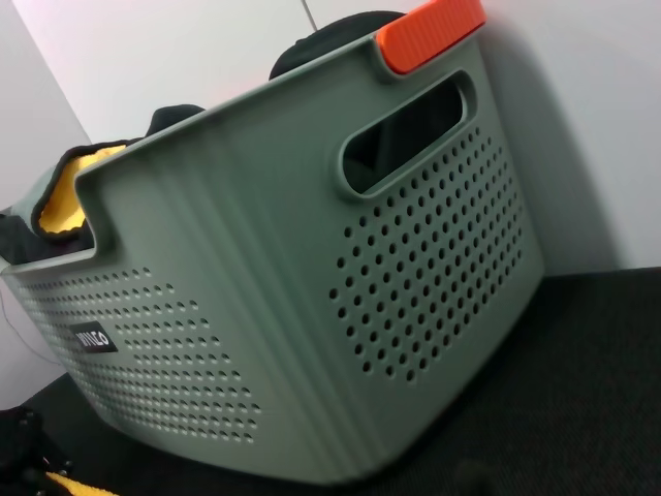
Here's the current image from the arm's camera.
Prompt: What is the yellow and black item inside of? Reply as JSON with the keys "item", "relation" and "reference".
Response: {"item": "yellow and black item", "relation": "in", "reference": "grey-green basket"}

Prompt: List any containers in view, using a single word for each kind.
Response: Basket

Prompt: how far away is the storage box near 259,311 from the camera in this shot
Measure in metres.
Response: 0.276

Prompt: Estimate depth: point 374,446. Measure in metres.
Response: 0.313

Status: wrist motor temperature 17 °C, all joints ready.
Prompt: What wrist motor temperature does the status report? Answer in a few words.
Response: 17 °C

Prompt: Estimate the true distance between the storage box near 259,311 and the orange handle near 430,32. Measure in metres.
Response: 0.159

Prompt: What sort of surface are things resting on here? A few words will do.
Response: A dark, black surface

